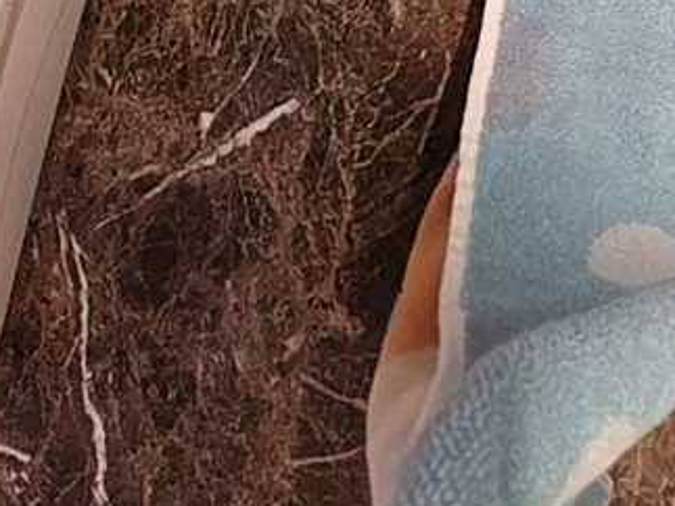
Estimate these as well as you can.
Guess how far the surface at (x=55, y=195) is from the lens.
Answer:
12.8 in
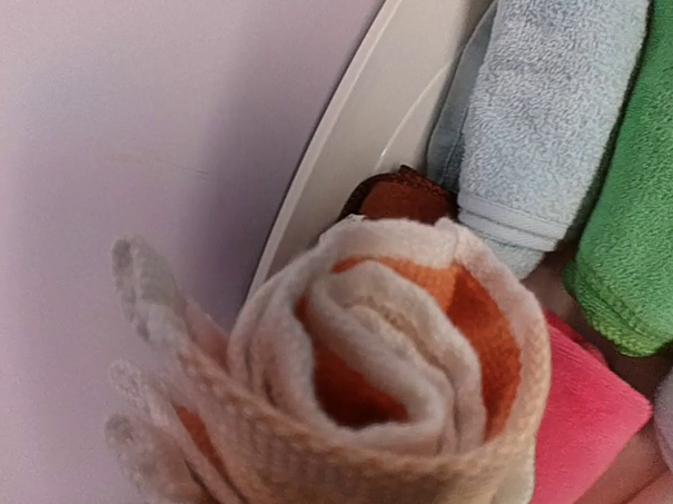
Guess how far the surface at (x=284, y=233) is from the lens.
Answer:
7.2 in
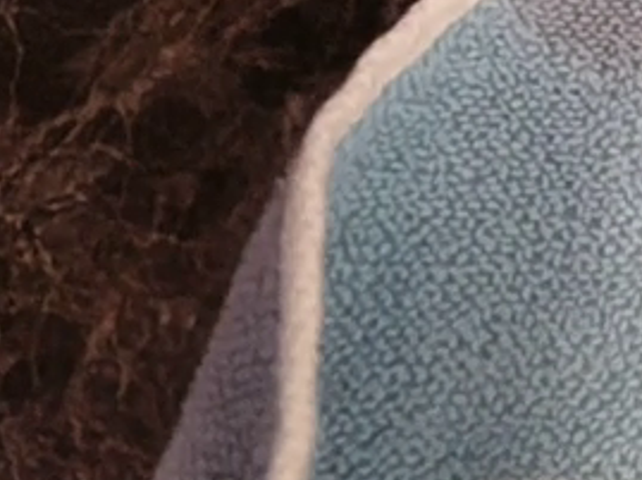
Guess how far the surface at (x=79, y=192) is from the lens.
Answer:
4.6 in
